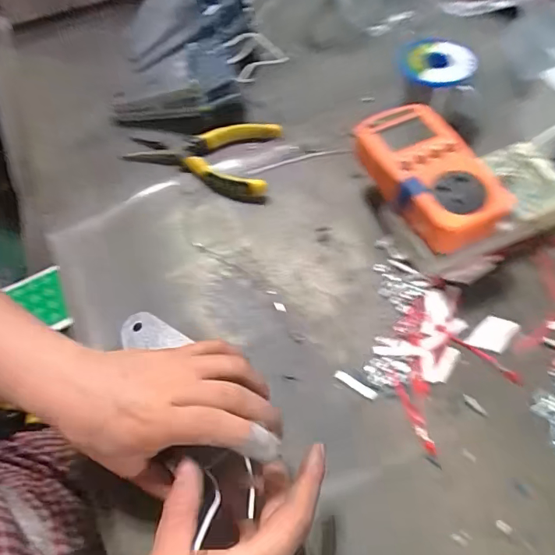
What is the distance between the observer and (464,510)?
29.1 centimetres

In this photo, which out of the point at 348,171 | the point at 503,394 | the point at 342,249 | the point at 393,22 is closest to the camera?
the point at 503,394

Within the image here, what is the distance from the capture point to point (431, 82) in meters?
0.415

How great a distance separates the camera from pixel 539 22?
51.3cm

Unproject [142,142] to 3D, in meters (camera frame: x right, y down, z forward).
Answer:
(-0.137, -0.137, 0.470)

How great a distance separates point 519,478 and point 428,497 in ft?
0.205

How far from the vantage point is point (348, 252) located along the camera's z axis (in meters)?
0.394

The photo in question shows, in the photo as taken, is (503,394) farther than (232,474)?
Yes

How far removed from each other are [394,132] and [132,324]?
262 millimetres

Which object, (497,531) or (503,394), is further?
(503,394)

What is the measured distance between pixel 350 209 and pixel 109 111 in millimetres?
282

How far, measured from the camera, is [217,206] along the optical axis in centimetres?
42.8

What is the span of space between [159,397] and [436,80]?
35.8 centimetres

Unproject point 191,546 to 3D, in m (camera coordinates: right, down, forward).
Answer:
(-0.042, 0.132, 0.227)

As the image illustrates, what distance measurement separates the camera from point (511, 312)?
0.358 metres

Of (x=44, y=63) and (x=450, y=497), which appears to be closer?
(x=450, y=497)

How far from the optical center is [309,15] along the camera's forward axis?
56.7 centimetres

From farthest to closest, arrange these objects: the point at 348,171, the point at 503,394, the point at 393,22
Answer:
1. the point at 393,22
2. the point at 348,171
3. the point at 503,394

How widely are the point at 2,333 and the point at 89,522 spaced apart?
0.189 metres

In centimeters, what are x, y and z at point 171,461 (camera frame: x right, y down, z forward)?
(-6.4, 11.1, 27.8)

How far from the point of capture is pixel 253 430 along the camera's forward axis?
24.5 cm

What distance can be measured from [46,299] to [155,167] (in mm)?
160

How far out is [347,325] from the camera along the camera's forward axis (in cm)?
35.8
